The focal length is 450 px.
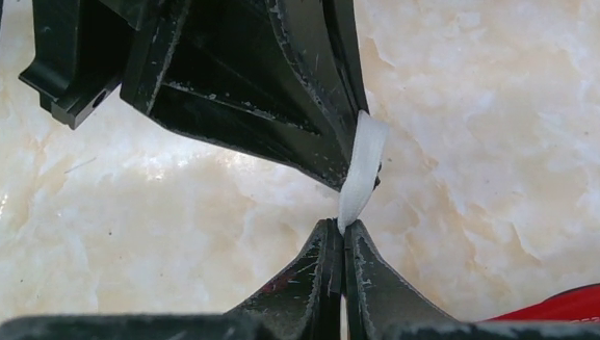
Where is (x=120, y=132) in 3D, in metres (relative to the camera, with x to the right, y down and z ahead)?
(-0.110, -0.023, 0.294)

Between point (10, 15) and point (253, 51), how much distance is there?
0.294 m

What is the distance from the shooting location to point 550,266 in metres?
0.233

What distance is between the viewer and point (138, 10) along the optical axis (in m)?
0.095

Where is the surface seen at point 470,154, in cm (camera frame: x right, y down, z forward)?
(10.3, -1.0, 26.2)

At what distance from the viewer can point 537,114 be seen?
0.875ft

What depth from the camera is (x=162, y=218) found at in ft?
0.884

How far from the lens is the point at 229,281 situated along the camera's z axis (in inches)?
9.92

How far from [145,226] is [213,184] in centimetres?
4.5

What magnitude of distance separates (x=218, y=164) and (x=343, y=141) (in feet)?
0.499

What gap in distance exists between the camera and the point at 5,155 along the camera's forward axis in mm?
296

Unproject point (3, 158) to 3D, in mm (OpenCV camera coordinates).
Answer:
(-179, -7, 295)

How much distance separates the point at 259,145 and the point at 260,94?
0.024 m

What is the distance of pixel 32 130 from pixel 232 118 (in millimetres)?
207

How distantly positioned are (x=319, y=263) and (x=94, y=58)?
0.076 m

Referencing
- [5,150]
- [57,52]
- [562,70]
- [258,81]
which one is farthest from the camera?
[5,150]

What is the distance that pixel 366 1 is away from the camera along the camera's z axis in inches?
12.25

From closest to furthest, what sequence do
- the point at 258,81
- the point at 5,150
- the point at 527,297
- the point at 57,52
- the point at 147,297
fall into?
the point at 57,52 → the point at 258,81 → the point at 527,297 → the point at 147,297 → the point at 5,150

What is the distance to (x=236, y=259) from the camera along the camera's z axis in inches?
10.08

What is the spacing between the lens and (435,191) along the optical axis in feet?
0.842

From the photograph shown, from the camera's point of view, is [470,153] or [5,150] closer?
[470,153]

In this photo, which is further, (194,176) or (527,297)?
(194,176)

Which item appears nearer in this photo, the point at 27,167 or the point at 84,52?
the point at 84,52
